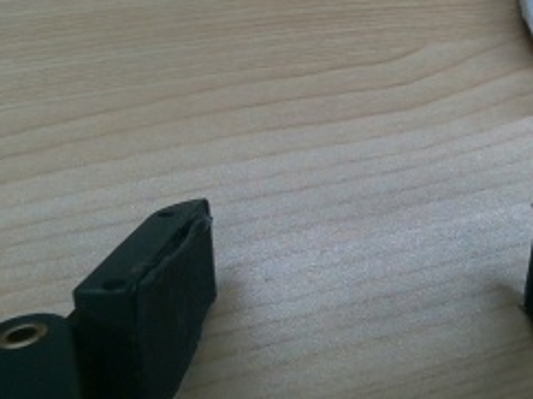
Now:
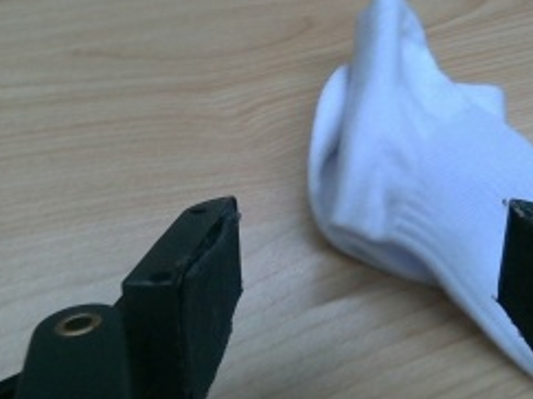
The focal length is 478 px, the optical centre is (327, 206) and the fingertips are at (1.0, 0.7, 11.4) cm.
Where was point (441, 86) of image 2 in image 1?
out of view
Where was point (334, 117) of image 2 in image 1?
out of view
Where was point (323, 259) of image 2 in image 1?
[532, 75]
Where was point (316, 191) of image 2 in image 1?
out of view
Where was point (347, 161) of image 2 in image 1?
out of view
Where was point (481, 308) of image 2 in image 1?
out of view
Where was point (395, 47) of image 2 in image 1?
out of view
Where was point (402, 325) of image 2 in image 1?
out of view
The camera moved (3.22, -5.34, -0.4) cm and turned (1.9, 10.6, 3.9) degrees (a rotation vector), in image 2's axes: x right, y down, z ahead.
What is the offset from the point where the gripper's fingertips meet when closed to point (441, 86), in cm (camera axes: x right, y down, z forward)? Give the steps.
Same point in image 1: out of view, so can't triangulate
Estimated depth ~ 16.9 cm
Right of the camera = (x - centre x) * depth / focal length = (441 - 327) * 16.9 / 478 = 4.0 cm
Down from the camera = (y - centre y) * depth / focal length = (86 - 206) * 16.9 / 478 = -4.2 cm
Offset = (right, down, depth) - fingertips = (4.0, -4.2, 16.9) - (1.0, 0.7, 11.4) = (3.0, -4.9, 5.5) cm
If I closed now, would that point be between the fingertips? no
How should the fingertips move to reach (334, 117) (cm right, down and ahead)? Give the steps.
Same point in image 1: out of view, so can't triangulate
Estimated depth ~ 15.0 cm
Right of the camera = (x - centre x) * depth / focal length = (334 - 327) * 15.0 / 478 = 0.2 cm
Down from the camera = (y - centre y) * depth / focal length = (117 - 206) * 15.0 / 478 = -2.8 cm
Offset = (right, down, depth) - fingertips = (0.2, -2.8, 15.0) - (1.0, 0.7, 11.4) = (-0.8, -3.5, 3.6) cm
If I closed now, would that point be between the fingertips? no
